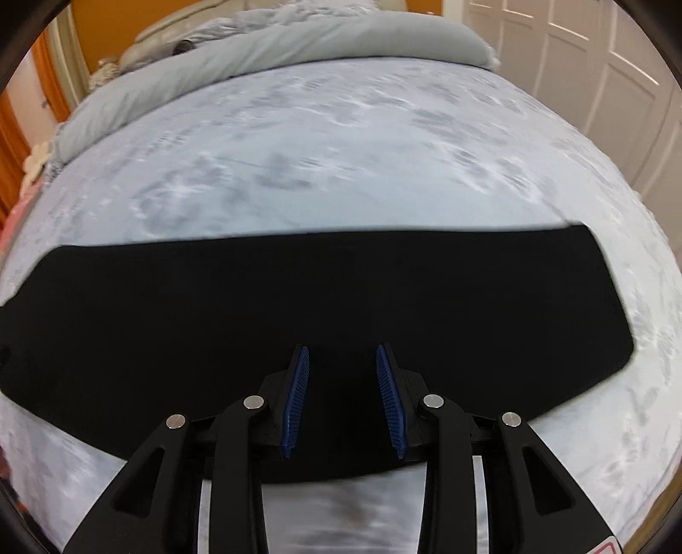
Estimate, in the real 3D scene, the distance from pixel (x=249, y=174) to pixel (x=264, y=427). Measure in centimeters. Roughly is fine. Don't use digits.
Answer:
Twenty-four centimetres
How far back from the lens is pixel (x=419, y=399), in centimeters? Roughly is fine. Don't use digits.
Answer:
Eight centimetres
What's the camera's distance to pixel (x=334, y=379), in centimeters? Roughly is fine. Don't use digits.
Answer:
Fourteen centimetres
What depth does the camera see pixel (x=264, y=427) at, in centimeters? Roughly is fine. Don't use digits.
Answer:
Seven centimetres
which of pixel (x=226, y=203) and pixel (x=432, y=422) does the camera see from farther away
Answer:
Pixel (x=226, y=203)
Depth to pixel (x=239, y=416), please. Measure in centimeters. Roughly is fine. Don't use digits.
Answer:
Seven centimetres
